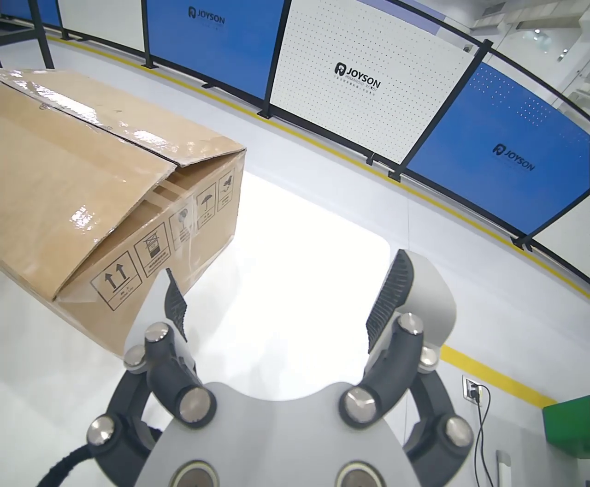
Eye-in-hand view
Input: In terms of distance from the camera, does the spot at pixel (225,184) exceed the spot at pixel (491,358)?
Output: Nope.
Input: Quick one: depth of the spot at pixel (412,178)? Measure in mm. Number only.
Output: 2156
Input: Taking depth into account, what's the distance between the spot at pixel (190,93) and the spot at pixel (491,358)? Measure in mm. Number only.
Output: 3053
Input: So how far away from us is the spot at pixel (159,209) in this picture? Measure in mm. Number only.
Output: 182
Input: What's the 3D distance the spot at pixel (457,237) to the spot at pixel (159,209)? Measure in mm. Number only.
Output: 2294
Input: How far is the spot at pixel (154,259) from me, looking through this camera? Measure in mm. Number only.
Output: 201
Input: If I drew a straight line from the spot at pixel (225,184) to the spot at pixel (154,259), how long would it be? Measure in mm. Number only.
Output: 113
